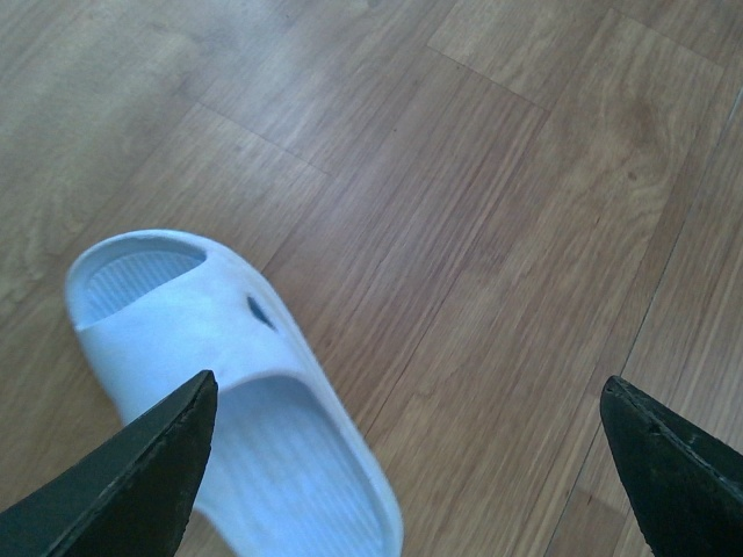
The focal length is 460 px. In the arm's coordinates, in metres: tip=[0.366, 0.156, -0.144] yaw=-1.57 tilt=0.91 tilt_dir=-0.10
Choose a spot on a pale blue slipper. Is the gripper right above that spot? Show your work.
Pale blue slipper: pixel (187, 337)
Going straight down, the gripper lands at: (344, 434)
Offset right in the picture: about -0.080 m
Offset up in the picture: about 0.039 m
Picture right, in the arm's axes = (cos(yaw), sin(yaw)) = (cos(-1.57), sin(-1.57)) = (0.001, -1.000)
Picture up, in the arm's axes = (-sin(yaw), cos(yaw)) = (1.000, 0.001)
Move = offset right * picture right + offset up * picture up = -0.080 * (0.001, -1.000) + 0.039 * (1.000, 0.001) = (0.039, 0.080) m
New position = tip + move = (0.366, 0.156) + (0.039, 0.080) = (0.405, 0.236) m
Distance to move = sqrt(0.039^2 + 0.080^2) = 0.089 m
Lined up (within 0.02 m)? 0.089 >= 0.02, so no
